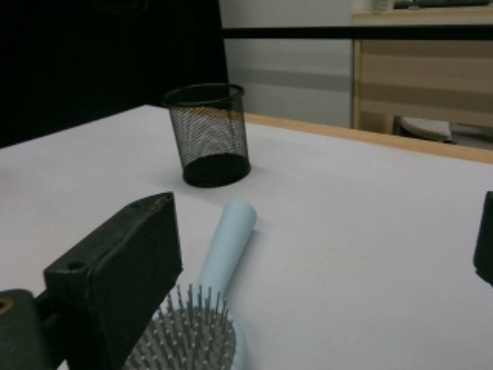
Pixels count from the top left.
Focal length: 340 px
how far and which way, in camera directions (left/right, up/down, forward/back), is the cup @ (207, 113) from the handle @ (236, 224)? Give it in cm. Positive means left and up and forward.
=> 4.2, 10.4, 6.7
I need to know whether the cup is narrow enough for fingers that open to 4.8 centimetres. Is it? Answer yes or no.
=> no
